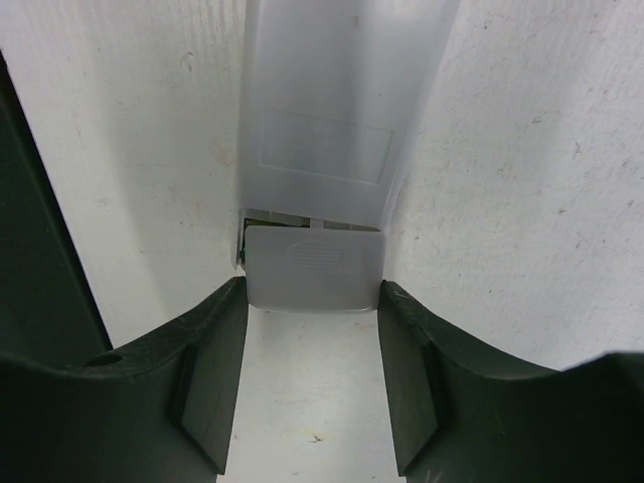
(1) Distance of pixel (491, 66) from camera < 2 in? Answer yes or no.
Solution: No
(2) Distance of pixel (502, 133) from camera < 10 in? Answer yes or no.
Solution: Yes
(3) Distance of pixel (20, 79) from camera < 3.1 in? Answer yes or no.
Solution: No
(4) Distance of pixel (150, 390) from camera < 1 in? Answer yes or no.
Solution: No
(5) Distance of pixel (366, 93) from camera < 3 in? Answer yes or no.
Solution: No
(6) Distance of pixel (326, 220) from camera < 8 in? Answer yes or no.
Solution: Yes
